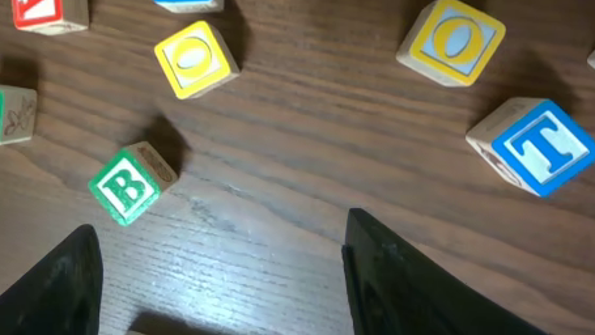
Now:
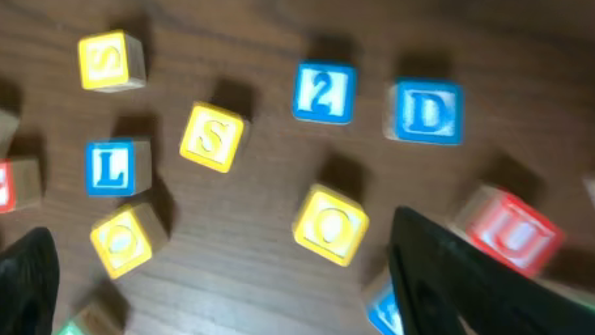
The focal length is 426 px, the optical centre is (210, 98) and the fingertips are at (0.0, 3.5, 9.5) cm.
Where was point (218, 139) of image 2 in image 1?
out of view
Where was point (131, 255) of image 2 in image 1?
[204, 72]
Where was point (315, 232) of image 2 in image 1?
[436, 45]
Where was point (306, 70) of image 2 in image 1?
out of view
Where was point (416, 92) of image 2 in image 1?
out of view
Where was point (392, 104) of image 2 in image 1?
out of view
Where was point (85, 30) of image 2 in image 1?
out of view
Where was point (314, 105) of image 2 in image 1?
out of view
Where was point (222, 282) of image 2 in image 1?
[301, 120]
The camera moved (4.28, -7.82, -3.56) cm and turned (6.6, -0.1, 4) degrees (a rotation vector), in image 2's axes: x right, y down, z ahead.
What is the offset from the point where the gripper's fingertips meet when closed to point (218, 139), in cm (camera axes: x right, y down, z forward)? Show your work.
Match in image 1: out of view, so can't triangulate
Depth ≈ 23.5 cm
Right of the camera = (x - centre x) × depth / focal length = (218 - 210) × 23.5 / 426 = 0.4 cm
Down from the camera = (y - centre y) × depth / focal length = (139 - 98) × 23.5 / 426 = 2.3 cm
From the fingertips = (right, down, depth) - fingertips = (0.4, 2.3, 23.5) - (0.0, 3.5, 9.5) = (0.4, -1.2, 14.0) cm
Would closing now pinch that exact spot? no
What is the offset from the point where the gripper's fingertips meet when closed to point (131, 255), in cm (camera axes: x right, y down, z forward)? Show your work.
Match in image 1: (204, 72)
Lens distortion: small
With the camera's turn undone = (204, 72) rotated by (-6.6, 0.1, -4) degrees = (205, 122)
Parallax in y = 122 - 255 = -133 px
Pixels from centre = 122 - 98 = 24 px
Depth = (focal length × move down - pixels from centre × move ahead) / parallax = (426 × (-7.82) - 24 × (-3.56)) / (-133) = (-3331.32 - (-85.44)) / (-133) = -3245.88 / (-133) = 24.4 cm
Right of the camera = (x - centre x) × depth / focal length = (131 - 210) × 24.4 / 426 = -4.5 cm
Down from the camera = (y - centre y) × depth / focal length = (255 - 98) × 24.4 / 426 = 9.0 cm
From the fingertips = (right, down, depth) - fingertips = (-4.5, 9.0, 24.4) - (0.0, 3.5, 9.5) = (-4.5, 5.5, 14.9) cm
Would closing now pinch that exact spot? no
